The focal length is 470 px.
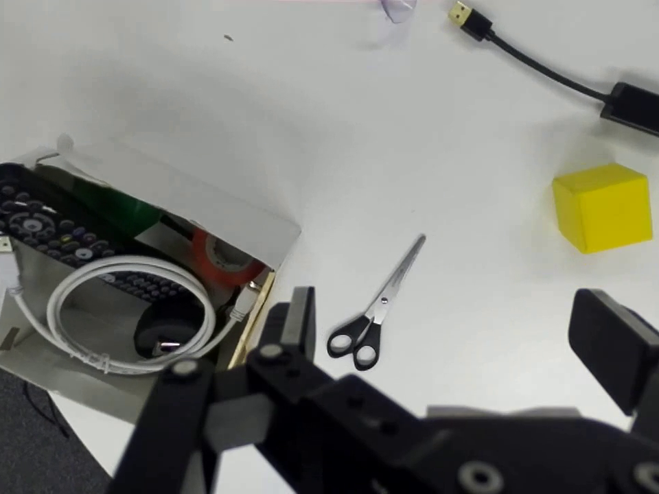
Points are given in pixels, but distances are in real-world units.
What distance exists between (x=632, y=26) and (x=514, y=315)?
0.245 meters

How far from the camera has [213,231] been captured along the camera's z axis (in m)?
0.322

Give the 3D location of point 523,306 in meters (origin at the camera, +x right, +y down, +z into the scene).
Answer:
(0.175, 0.053, 0.416)

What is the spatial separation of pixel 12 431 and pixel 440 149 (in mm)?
1778

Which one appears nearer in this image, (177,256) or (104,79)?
(104,79)

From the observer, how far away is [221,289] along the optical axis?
1.414ft

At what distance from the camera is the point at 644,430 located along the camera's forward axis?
3.24 inches

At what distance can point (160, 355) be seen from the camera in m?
0.418

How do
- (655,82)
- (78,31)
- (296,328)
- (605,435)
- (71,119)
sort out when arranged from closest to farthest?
(605,435), (296,328), (655,82), (78,31), (71,119)

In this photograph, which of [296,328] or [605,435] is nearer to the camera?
[605,435]

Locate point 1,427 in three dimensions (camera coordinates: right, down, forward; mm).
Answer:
(-1064, 589, 1577)

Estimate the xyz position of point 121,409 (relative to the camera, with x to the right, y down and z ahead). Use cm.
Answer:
(-17.1, 13.4, 39.5)

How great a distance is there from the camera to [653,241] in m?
0.382

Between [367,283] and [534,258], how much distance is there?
14.7cm

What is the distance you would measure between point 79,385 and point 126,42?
0.920 feet

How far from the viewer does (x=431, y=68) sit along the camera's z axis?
0.358 metres

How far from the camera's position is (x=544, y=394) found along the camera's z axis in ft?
1.456

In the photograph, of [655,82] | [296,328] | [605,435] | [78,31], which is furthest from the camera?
[78,31]

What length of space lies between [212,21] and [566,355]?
16.48 inches

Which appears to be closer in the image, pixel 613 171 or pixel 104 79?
pixel 613 171

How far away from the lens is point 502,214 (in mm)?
390

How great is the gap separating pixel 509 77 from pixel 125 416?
0.407 meters

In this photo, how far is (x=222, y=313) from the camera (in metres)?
0.420
